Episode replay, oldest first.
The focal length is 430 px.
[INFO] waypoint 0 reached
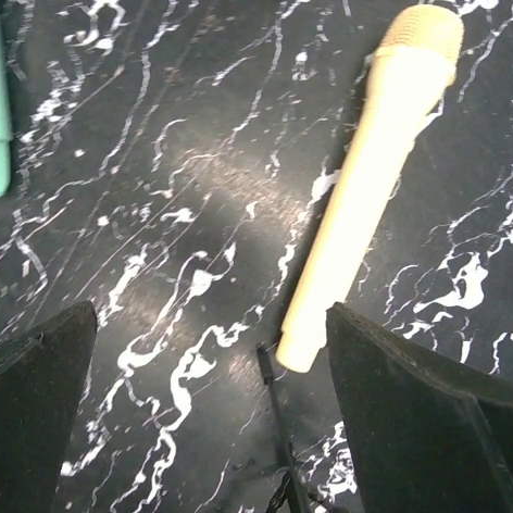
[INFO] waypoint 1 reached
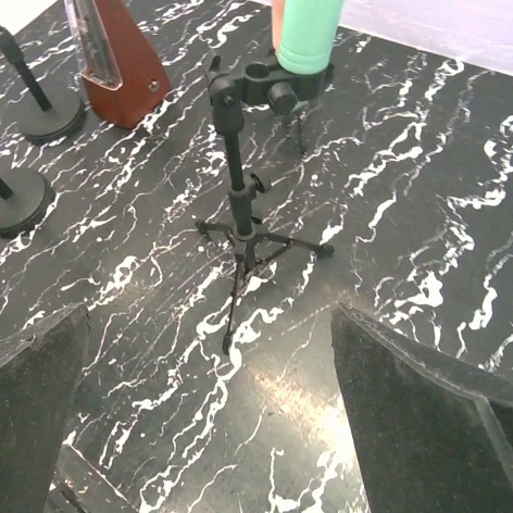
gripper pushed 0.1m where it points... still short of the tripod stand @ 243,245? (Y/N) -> Y.
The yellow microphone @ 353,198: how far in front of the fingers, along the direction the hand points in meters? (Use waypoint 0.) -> 0.116
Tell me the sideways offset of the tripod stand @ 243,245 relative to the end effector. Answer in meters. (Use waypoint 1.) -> right 0.031
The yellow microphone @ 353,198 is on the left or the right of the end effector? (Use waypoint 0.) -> right
